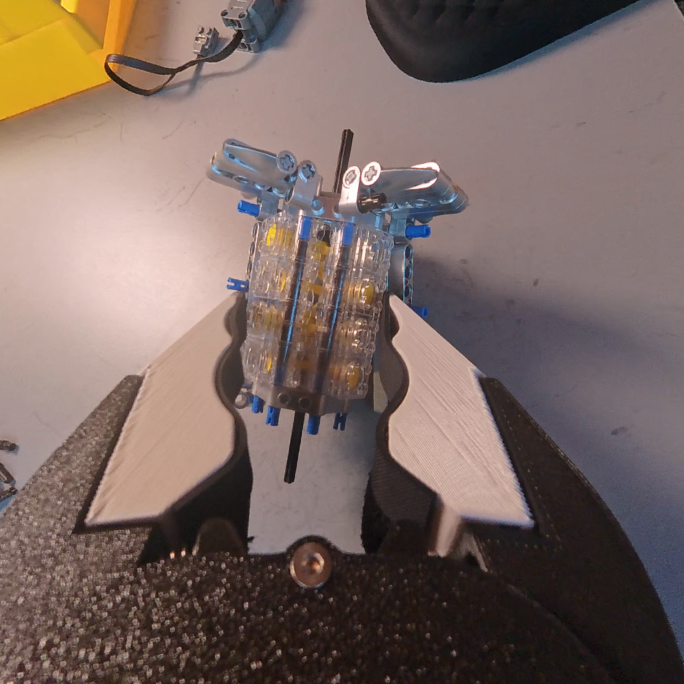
Between the grey motor block near (258, 10) and the spot at pixel (158, 425), the one more in the foreground is the spot at pixel (158, 425).
Between the spot at pixel (14, 514) and the spot at pixel (371, 435), the one more in the foreground is the spot at pixel (14, 514).
Between the spot at pixel (54, 217) and the spot at pixel (588, 45), the one more in the foreground is the spot at pixel (588, 45).
Between the spot at pixel (481, 165) and the spot at pixel (521, 353), the one more in the foreground is the spot at pixel (521, 353).
The distance of the spot at pixel (521, 353) from the grey motor block near (258, 10) is about 28.1 cm.
The actual distance between the spot at pixel (481, 165) and the spot at pixel (54, 217) is close to 30.0 cm.
